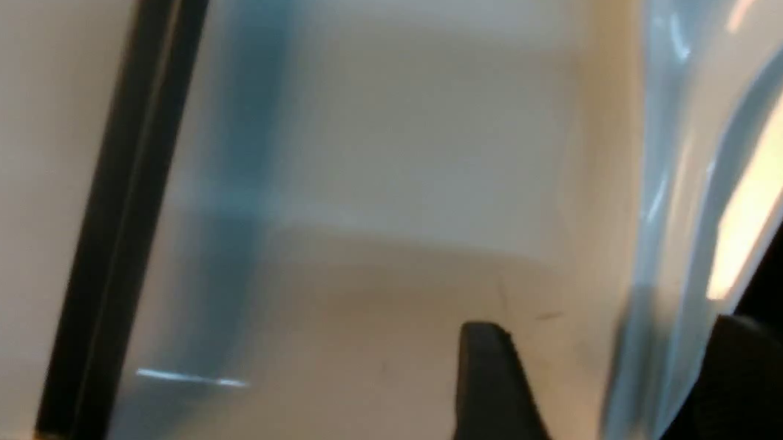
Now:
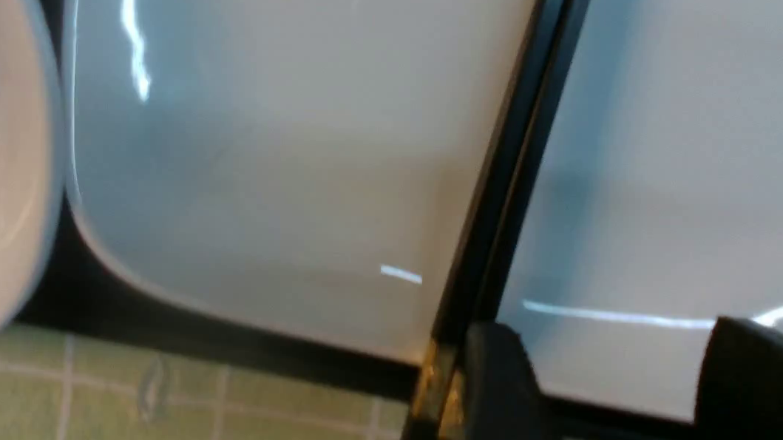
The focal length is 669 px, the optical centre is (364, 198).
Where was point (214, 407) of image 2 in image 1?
out of view
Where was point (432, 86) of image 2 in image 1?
[17, 90]
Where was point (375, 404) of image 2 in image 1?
out of view
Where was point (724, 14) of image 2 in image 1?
[398, 5]
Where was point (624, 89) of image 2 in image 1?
[277, 100]
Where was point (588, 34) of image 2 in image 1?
[223, 25]
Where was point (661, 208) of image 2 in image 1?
[335, 246]
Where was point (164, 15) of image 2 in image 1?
out of view
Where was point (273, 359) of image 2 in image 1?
out of view
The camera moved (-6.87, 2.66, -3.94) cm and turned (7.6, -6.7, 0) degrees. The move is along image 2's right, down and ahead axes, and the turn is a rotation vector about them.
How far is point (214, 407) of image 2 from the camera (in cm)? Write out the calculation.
In image 1: out of view, so can't triangulate
Depth by eye ≈ 20.6 cm
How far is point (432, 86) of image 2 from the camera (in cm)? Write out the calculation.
In image 1: (17, 90)
Lens distortion: small
With the camera's turn undone = (17, 90) rotated by (-7.6, 6.7, 0) degrees = (115, 183)
Disparity in x = 115 - 432 = -317 px
Pixels from centre = 115 - 364 = -249 px
Depth = (focal length × move right - pixels from centre × move ahead) / disparity = (669 × (-6.87) - (-249) × (-3.94)) / (-317) = (-4596.03 - 981.06) / (-317) = -5577.09 / (-317) = 17.6 cm
